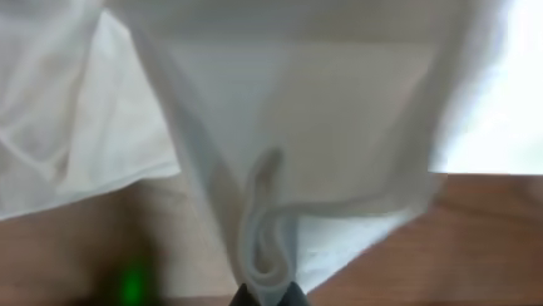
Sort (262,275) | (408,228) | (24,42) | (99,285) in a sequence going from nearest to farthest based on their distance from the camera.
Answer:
(262,275)
(24,42)
(99,285)
(408,228)

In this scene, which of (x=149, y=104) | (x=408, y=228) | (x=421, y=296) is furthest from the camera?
(x=421, y=296)

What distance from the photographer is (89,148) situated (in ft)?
0.590

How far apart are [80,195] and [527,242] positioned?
1.071 ft

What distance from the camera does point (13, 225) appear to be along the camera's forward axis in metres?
0.210

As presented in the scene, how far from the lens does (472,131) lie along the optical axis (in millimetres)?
224

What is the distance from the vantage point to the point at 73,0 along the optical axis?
149 mm

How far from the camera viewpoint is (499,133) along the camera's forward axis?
23.1 centimetres

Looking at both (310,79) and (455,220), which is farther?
(455,220)

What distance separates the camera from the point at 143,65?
163 mm

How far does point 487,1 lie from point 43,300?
0.968 feet

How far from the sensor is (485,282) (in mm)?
348

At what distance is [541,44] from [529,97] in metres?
0.032

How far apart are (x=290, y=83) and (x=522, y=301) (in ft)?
1.165

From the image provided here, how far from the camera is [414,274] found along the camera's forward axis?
12.44 inches

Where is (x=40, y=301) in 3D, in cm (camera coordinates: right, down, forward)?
(-14.4, 9.3, 25.0)

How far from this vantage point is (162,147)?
19.1 centimetres

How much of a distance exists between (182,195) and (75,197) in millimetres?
53

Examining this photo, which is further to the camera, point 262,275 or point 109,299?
point 109,299

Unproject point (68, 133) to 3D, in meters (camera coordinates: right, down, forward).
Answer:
(-0.087, -0.008, 0.174)

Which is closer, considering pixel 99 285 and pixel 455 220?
pixel 99 285

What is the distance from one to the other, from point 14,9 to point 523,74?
0.229 meters

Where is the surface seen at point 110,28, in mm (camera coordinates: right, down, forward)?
(-62, -48, 157)
